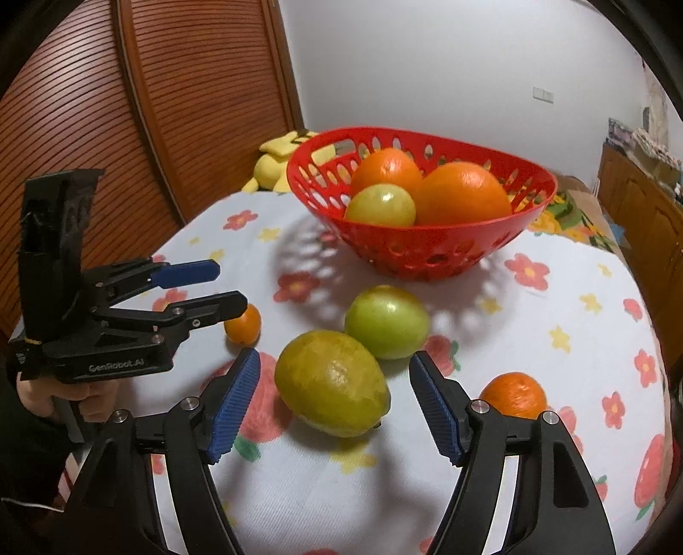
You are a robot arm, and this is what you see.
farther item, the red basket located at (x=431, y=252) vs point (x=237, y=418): the red basket located at (x=431, y=252)
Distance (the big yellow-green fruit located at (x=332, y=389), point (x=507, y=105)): 209.6 centimeters
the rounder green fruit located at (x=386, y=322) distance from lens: 15.1 centimeters
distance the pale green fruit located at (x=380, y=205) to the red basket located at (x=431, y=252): 4.9 centimeters
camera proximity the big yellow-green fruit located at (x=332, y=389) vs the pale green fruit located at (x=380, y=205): the big yellow-green fruit
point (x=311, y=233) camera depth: 30.7 centimeters
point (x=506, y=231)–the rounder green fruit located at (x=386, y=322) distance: 9.2 centimeters
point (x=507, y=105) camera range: 122.8 centimeters
